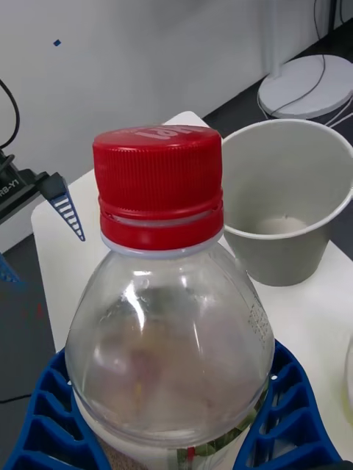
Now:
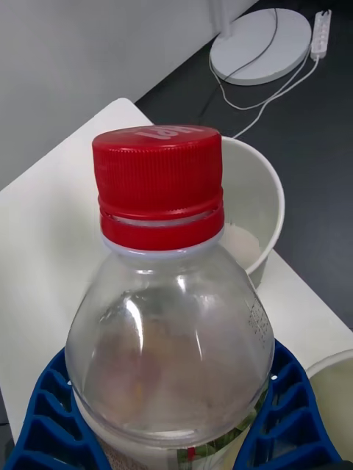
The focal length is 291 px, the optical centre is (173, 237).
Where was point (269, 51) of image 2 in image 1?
[316, 90]
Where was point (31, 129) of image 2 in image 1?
[91, 145]
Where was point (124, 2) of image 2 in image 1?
[187, 42]
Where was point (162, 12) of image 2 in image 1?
[219, 52]
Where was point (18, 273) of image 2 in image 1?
[81, 252]
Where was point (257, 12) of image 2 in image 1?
[306, 57]
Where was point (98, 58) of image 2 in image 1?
[158, 88]
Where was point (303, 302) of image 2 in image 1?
out of view
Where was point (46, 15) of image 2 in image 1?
[120, 49]
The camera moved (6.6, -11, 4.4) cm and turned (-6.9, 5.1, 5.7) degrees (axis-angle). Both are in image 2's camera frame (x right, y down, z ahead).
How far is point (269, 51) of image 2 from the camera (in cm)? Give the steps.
Same point in image 1: (316, 90)
Lens distortion: too large to triangulate
Depth ≈ 163.6 cm
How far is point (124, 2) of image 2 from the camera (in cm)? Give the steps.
Same point in image 1: (187, 42)
Lens distortion: too large to triangulate
Depth ≈ 144.2 cm
